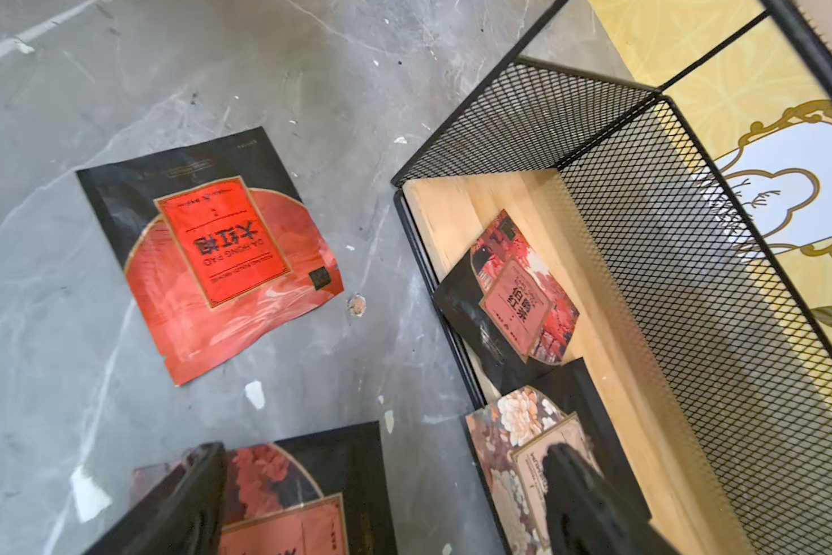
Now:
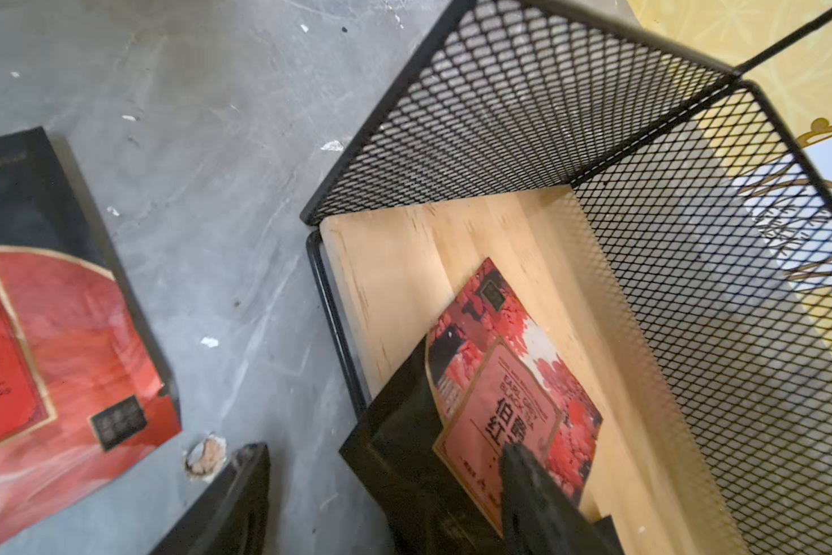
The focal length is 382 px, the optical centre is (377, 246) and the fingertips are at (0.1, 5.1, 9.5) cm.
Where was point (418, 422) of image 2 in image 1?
[470, 290]
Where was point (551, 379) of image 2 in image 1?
[545, 284]
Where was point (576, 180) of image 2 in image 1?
[560, 165]
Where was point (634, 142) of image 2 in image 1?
[597, 138]
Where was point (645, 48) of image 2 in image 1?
[600, 81]
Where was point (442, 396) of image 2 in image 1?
[481, 280]
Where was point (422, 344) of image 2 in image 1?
[468, 252]
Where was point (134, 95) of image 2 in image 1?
[293, 108]
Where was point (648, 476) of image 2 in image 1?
[611, 354]
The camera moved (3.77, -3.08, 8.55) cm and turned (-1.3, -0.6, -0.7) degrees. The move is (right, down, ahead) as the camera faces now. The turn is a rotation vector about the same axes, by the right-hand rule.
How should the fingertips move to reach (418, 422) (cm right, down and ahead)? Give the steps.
Same point in image 1: (470, 290)
Lens distortion: small
Without the rotation = (470, 290) rotated by (1.3, 0.6, 0.7) degrees = (474, 282)
Disparity in y = 282 - 422 = -140 px
Pixels from centre = 282 - 246 = 36 px
Depth = (focal length × move down - pixels from centre × move ahead) / disparity = (382 × (-3.08) - 36 × 8.55) / (-140) = (-1176.56 - 307.8) / (-140) = -1484.36 / (-140) = 10.6 cm
Right of the camera ≈ 1.1 cm
Down from the camera ≈ 4.6 cm
Offset = (right, down, depth) - fingertips = (1.1, 4.6, 10.6) - (0.1, 5.1, 9.5) = (1.0, -0.5, 1.1) cm
Between the fingers? maybe
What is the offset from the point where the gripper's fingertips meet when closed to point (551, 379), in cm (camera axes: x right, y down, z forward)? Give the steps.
Same point in image 1: (545, 284)
Lens distortion: small
Without the rotation = (545, 284) rotated by (1.3, 0.6, 0.7) degrees = (549, 277)
Disparity in y = 277 - 379 = -102 px
Pixels from centre = 277 - 246 = 31 px
Depth = (focal length × move down - pixels from centre × move ahead) / disparity = (382 × (-3.08) - 31 × 8.55) / (-102) = (-1176.56 - 265.05) / (-102) = -1441.61 / (-102) = 14.1 cm
Right of the camera ≈ 6.4 cm
Down from the camera ≈ 4.6 cm
Offset = (right, down, depth) - fingertips = (6.4, 4.6, 14.1) - (0.1, 5.1, 9.5) = (6.3, -0.5, 4.6) cm
Between the fingers? no
